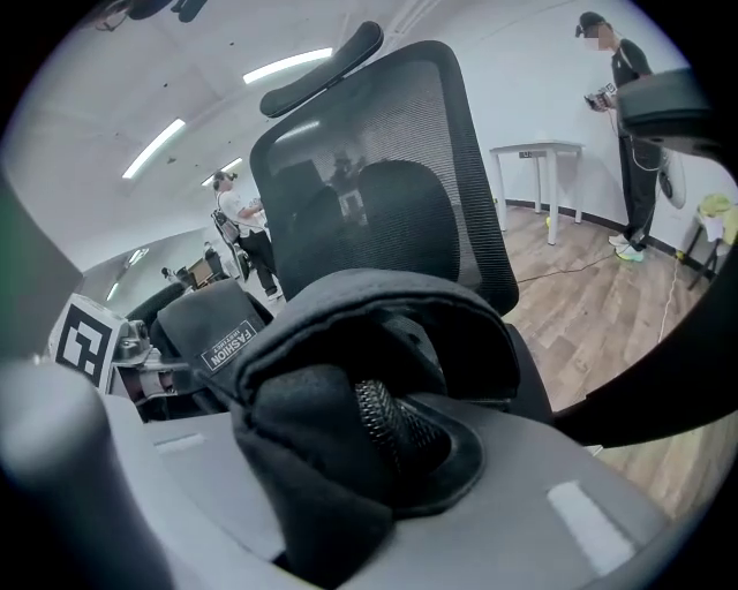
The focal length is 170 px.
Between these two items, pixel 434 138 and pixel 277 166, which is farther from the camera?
pixel 277 166

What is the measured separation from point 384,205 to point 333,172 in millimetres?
123

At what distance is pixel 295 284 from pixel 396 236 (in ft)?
0.775

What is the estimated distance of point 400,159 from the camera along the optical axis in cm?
23.0

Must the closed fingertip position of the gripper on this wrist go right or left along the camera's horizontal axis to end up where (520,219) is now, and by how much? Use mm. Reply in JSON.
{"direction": "right", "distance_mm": 1656}

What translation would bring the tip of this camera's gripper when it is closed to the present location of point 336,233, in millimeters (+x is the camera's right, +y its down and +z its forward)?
(-51, -166, 196)

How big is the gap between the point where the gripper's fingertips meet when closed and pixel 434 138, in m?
0.324

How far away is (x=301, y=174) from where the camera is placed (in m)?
0.304

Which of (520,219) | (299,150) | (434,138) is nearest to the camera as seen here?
(434,138)

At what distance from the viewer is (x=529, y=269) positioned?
880mm

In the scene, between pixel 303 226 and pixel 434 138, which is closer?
pixel 434 138

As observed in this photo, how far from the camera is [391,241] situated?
272mm

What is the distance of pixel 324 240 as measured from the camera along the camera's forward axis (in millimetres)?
314

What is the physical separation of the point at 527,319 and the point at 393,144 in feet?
2.955

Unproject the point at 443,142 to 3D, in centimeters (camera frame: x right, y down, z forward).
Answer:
(11.1, -22.9, 19.7)

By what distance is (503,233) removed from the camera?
1332mm

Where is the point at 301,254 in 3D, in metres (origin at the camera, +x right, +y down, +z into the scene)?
(-0.137, -0.086, 0.341)

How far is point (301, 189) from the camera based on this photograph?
1.017 feet

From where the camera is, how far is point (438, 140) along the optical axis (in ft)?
0.653

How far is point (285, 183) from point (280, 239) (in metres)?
0.125

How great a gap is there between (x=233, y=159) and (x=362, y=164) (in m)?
5.900

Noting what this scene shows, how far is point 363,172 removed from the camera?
25.7 cm

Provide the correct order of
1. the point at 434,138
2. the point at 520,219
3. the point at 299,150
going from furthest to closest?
the point at 520,219 > the point at 299,150 > the point at 434,138

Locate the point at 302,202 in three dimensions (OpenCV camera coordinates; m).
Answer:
(-0.132, -0.189, 0.314)

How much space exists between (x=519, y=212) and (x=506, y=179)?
59.5 centimetres
